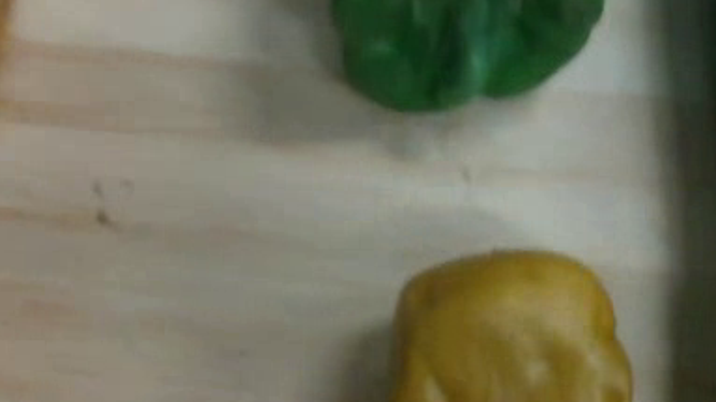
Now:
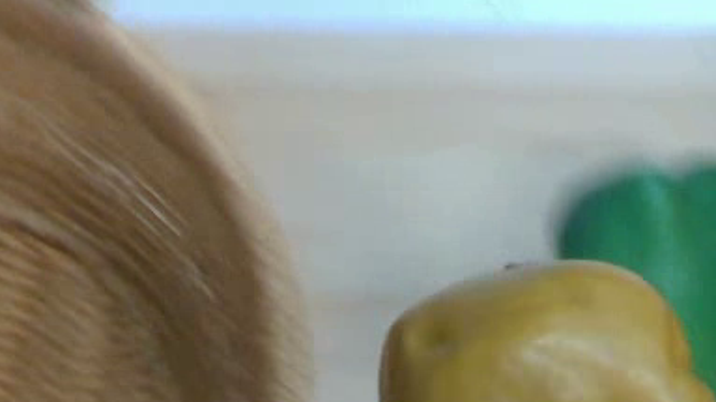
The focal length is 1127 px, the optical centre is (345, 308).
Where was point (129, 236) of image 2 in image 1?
out of view
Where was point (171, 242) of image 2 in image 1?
out of view
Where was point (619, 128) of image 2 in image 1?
out of view
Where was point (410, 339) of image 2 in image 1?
moved
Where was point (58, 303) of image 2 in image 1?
out of view
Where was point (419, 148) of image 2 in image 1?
out of view
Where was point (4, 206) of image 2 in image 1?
out of view
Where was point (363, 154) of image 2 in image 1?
out of view
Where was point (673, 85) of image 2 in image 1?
out of view
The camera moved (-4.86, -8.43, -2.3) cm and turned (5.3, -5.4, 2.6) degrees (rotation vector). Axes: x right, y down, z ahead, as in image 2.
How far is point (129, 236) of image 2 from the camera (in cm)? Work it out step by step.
In image 1: out of view, so can't triangulate
Depth by eye ≈ 33.8 cm
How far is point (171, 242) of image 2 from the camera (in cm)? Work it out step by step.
In image 1: out of view, so can't triangulate
Depth by eye ≈ 32.5 cm
